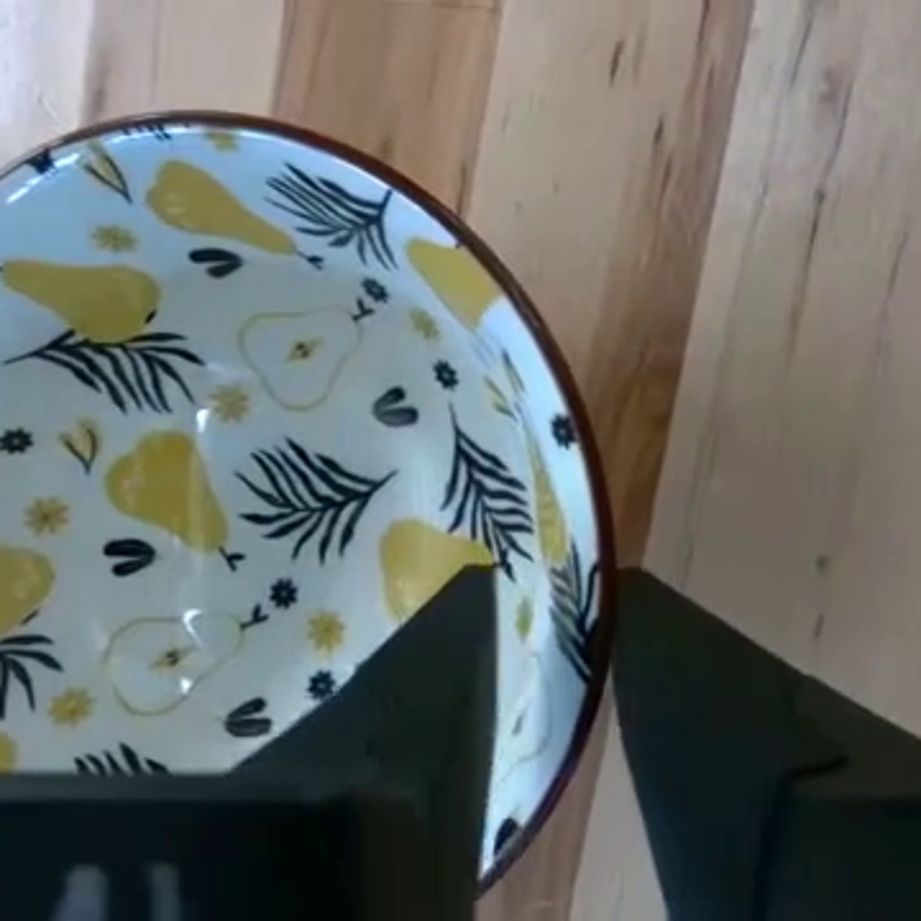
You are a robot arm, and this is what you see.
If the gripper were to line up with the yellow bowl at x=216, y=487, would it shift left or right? left
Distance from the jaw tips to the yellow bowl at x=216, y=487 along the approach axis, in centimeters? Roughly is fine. approx. 4 cm
